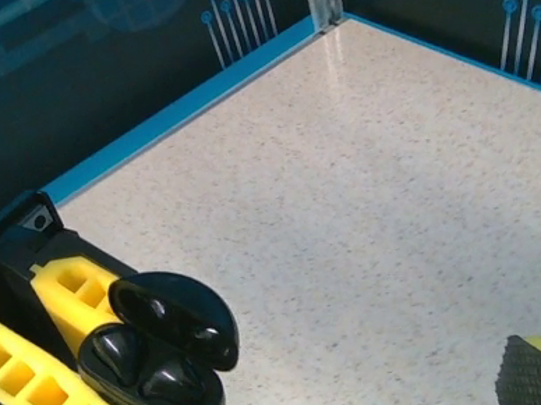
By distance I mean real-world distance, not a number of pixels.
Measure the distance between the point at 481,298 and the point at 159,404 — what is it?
0.42 metres

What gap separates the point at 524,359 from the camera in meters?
0.09

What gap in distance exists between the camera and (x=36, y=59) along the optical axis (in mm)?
679

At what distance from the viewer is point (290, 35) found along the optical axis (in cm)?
90.7

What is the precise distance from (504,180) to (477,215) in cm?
5.7

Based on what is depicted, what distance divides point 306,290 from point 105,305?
1.274 feet

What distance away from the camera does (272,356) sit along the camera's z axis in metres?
0.52

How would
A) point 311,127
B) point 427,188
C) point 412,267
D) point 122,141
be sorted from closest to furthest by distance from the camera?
1. point 412,267
2. point 427,188
3. point 311,127
4. point 122,141

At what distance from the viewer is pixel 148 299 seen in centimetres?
16.9

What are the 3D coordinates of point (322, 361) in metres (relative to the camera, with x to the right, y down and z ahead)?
(0.046, 0.142, 0.509)

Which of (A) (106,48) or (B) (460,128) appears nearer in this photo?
(B) (460,128)

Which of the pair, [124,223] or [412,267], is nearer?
[412,267]

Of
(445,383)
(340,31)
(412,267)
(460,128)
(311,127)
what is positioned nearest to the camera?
(445,383)

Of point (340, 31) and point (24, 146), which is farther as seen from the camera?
point (340, 31)

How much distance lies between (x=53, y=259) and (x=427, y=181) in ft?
1.63

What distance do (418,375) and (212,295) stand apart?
364mm

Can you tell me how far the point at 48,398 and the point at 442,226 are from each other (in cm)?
47.9

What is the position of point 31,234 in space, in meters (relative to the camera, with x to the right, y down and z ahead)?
(-0.092, 0.012, 0.204)

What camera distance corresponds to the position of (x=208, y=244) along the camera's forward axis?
0.63m

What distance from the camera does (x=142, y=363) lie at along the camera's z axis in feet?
0.54

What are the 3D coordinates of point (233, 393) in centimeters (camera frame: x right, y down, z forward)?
(-3.4, 17.2, 50.4)

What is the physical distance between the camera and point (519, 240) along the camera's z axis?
0.55 metres

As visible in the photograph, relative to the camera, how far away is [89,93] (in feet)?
2.47
